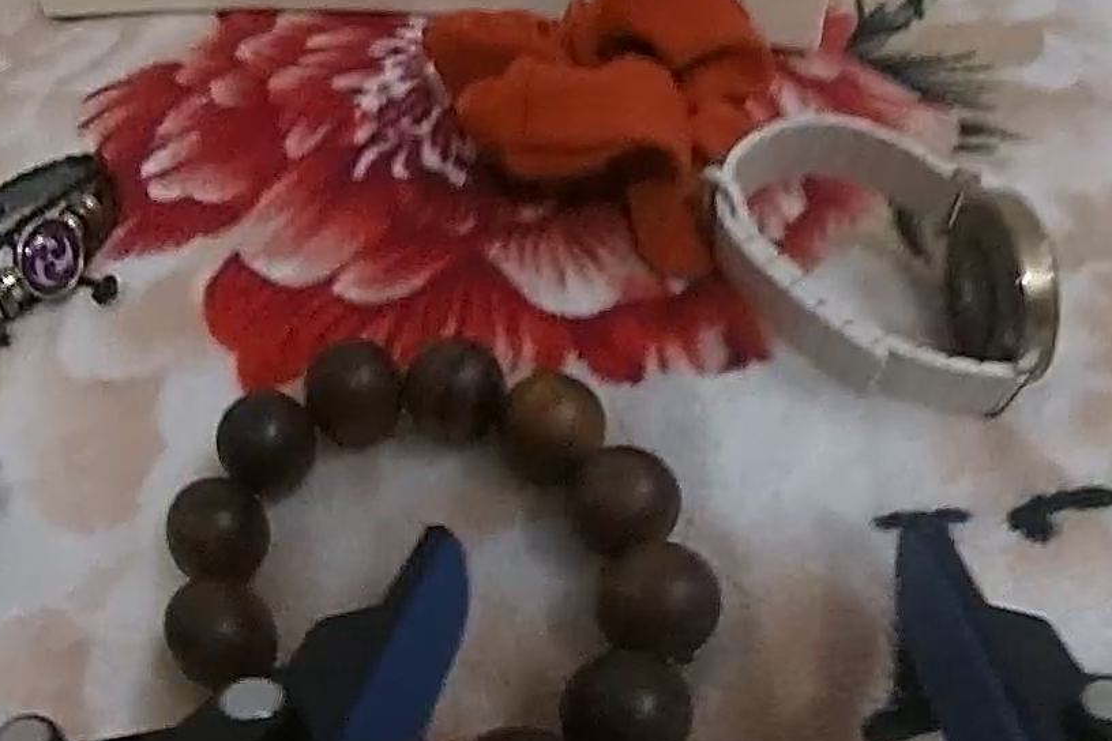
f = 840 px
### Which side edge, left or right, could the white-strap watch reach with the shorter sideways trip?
Right

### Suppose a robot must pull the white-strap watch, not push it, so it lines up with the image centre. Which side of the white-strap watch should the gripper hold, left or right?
Left

